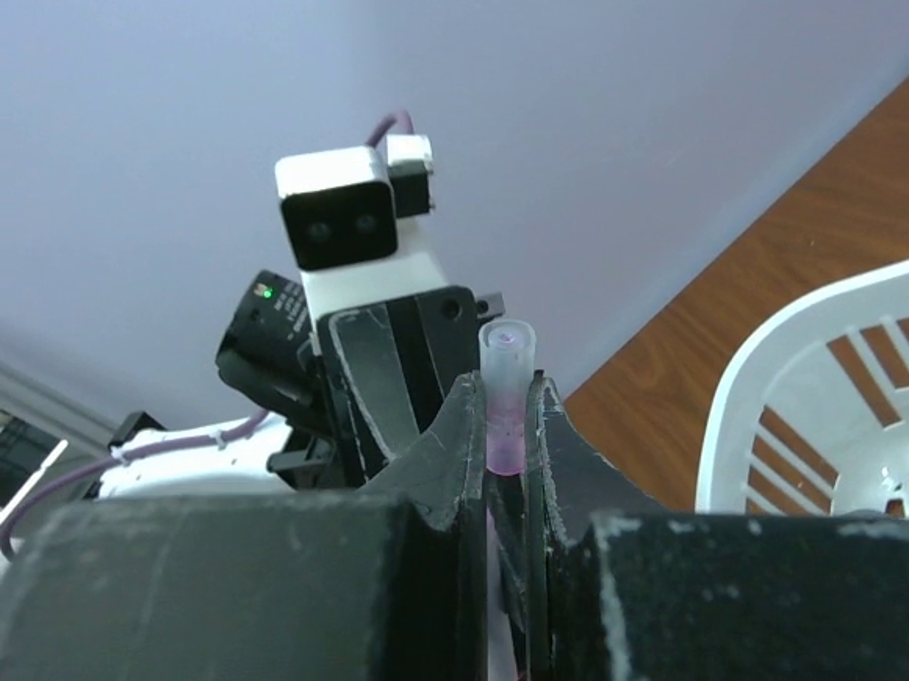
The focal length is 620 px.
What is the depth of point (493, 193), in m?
0.699
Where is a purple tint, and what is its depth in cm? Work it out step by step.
Pixel: (507, 376)
Edges: (507, 318), (507, 475)
Size in the image = 475 - 318 = 157 px
Real size ~ 3.5 cm
Distance = focal length * real size / size in the image = 620 * 3.5 / 157 = 13.8 cm
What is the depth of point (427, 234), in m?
0.702
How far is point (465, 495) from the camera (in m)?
0.077
